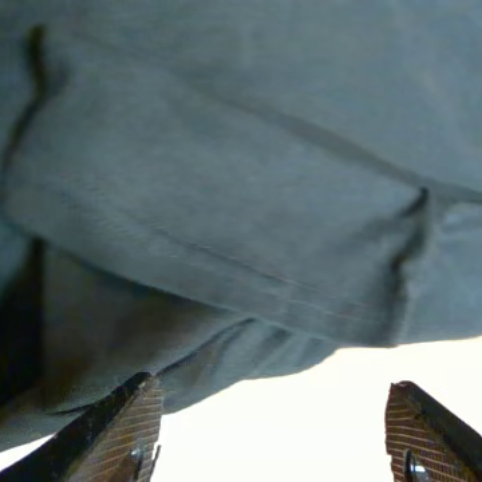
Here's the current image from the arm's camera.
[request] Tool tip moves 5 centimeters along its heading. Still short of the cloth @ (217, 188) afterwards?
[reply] Yes
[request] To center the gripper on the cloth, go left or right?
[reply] Left
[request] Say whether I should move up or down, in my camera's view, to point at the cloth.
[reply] Up
